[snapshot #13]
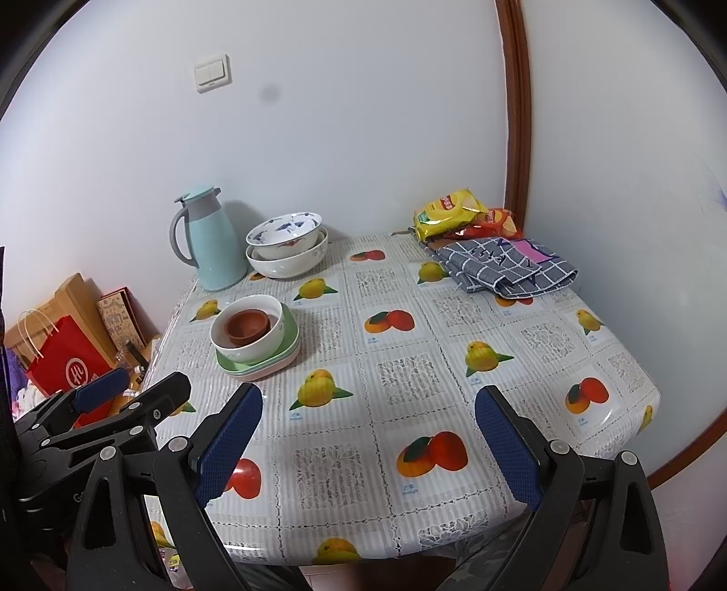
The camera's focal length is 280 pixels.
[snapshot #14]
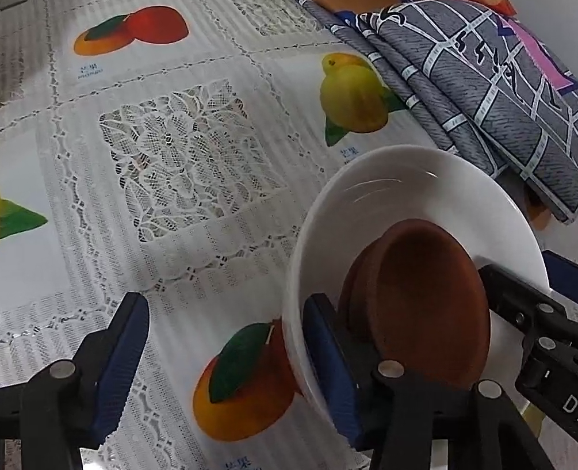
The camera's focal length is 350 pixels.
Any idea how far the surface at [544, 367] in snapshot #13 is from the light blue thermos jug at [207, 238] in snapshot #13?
~69.1 cm

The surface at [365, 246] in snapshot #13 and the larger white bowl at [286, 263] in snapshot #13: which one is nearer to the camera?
The larger white bowl at [286, 263] in snapshot #13

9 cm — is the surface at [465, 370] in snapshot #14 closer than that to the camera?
No

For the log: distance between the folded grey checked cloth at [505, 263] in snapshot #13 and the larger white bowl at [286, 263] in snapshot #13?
~45.2 cm

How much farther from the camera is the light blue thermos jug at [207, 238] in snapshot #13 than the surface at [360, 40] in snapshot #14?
30.5 cm

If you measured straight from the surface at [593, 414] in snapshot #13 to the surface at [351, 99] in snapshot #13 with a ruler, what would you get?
~79.0 cm

